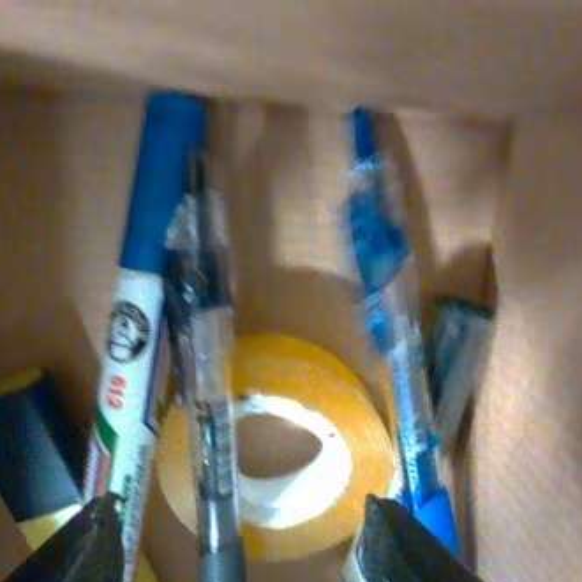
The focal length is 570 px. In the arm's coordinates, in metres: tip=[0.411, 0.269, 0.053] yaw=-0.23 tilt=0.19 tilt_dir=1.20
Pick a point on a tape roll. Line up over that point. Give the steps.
Tape roll: pixel (293, 385)
Spot straight below the gripper: (242, 433)
Offset right in the image ≈ 0.012 m
Offset up in the image ≈ 0.009 m
Image right, in the arm's axes = (cos(yaw), sin(yaw)) = (cos(-0.23), sin(-0.23)) = (0.974, -0.228)
Image up, in the arm's axes = (-sin(yaw), cos(yaw)) = (0.228, 0.974)
Move = offset right × image right + offset up × image up = 0.012 × (0.974, -0.228) + 0.009 × (0.228, 0.974) = (0.014, 0.006) m
Goal = tip + move = (0.411, 0.269) + (0.014, 0.006) = (0.425, 0.275) m
Distance to move = √(0.014² + 0.006²) = 0.015 m
Lined up already (within 0.02 m)? 0.015 < 0.02, so yes
